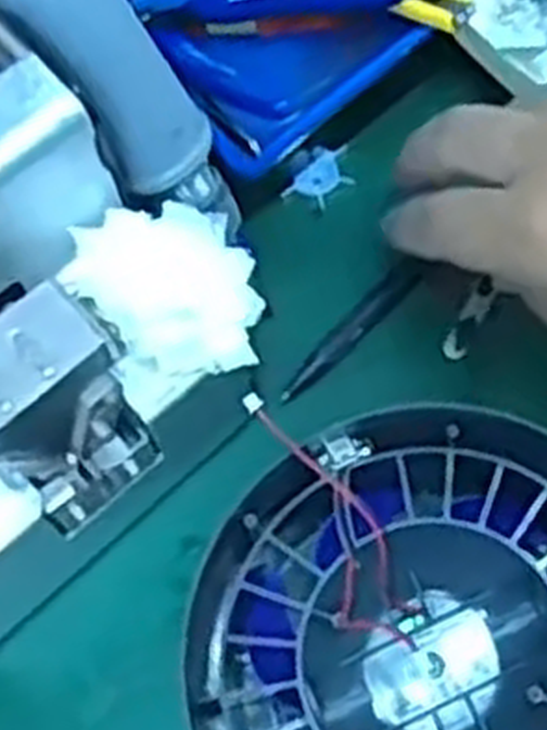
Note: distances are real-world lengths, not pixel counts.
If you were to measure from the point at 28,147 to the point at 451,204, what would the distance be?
0.443 ft

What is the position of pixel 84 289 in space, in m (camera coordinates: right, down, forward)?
(-0.053, -0.022, 0.362)

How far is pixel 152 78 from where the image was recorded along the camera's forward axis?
37.8 cm

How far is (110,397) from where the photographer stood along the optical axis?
14.34 inches

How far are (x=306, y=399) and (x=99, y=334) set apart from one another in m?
0.11

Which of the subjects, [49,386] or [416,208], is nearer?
[49,386]

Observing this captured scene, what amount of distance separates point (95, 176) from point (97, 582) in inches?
5.53

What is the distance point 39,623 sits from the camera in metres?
0.42

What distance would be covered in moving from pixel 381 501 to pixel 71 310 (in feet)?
0.36

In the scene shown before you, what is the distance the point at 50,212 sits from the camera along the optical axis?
359 mm

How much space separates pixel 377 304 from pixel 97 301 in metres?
0.13

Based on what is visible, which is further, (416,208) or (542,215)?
(416,208)

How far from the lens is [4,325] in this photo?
35.3 cm

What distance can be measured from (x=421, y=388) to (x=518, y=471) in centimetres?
7.8

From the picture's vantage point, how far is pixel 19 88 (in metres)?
0.33

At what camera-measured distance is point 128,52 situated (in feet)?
1.22

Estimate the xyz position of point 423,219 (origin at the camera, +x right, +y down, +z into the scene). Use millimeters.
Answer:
(49, -47, 400)

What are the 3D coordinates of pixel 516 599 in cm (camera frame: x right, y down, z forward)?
(7.6, 7.3, 38.7)

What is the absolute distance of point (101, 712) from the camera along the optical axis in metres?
0.41

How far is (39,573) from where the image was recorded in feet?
1.35
